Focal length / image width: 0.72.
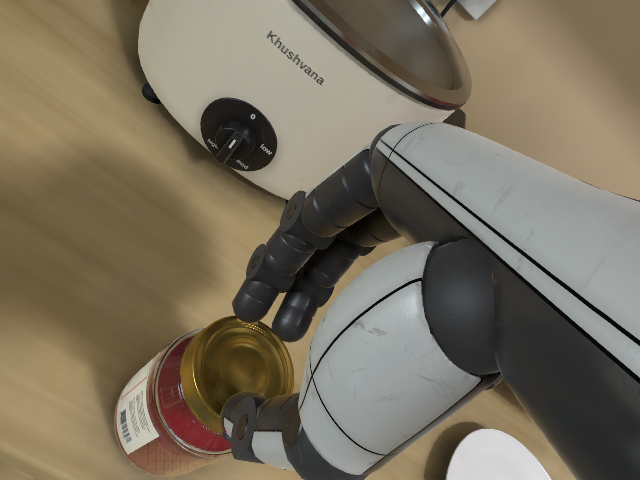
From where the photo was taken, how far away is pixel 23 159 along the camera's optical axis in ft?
1.102

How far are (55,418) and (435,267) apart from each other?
0.262 m

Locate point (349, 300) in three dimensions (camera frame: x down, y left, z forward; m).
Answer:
(0.015, -0.007, 0.116)

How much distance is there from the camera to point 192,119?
414mm

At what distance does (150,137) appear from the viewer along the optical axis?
1.371 ft

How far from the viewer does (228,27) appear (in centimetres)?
35.4

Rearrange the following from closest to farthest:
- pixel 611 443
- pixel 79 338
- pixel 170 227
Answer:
pixel 611 443
pixel 79 338
pixel 170 227

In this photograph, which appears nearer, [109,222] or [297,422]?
[297,422]

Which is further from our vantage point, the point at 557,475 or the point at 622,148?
the point at 622,148

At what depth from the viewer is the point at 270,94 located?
1.229 ft

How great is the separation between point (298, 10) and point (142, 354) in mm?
264

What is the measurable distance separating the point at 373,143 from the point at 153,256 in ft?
0.791

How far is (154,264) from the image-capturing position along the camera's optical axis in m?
0.357

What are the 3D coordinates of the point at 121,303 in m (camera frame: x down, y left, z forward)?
(0.045, 0.140, 0.326)

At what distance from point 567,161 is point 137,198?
64.7 cm

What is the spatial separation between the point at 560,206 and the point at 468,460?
0.420m

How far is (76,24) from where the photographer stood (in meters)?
0.432

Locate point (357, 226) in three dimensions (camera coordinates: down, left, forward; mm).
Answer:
(-7, -18, 227)

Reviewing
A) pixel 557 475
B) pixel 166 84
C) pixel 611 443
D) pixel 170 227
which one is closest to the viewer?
pixel 611 443

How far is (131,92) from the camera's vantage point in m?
0.431

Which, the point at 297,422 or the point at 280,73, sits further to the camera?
the point at 280,73

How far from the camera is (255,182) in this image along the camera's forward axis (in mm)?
447

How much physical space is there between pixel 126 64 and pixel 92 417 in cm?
32.5
